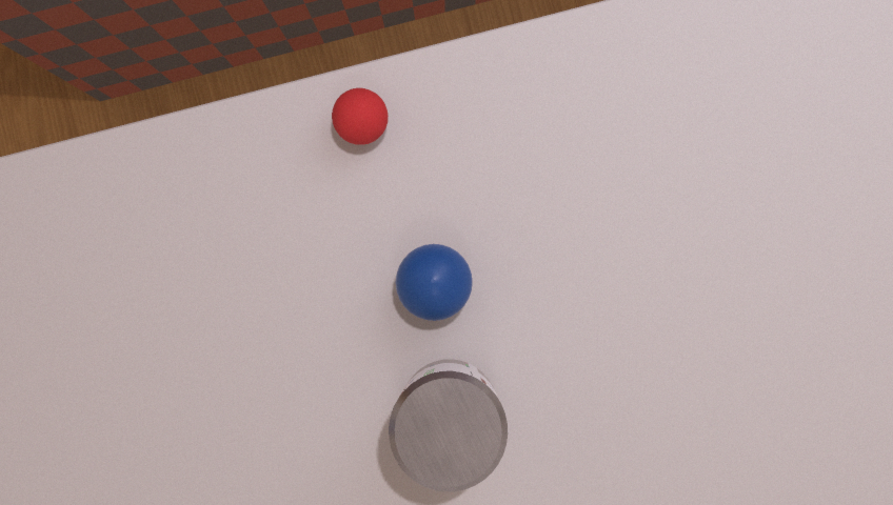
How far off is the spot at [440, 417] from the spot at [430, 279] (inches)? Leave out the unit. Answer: 4.0
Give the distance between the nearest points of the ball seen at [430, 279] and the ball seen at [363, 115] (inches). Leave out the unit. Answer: 3.5
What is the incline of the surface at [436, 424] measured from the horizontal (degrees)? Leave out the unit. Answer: 0
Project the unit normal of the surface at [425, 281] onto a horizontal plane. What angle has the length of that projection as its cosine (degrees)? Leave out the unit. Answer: 80
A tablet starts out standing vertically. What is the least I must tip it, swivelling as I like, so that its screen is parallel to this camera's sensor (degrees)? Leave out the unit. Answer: 86
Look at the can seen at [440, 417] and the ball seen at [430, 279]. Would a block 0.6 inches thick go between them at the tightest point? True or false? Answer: true
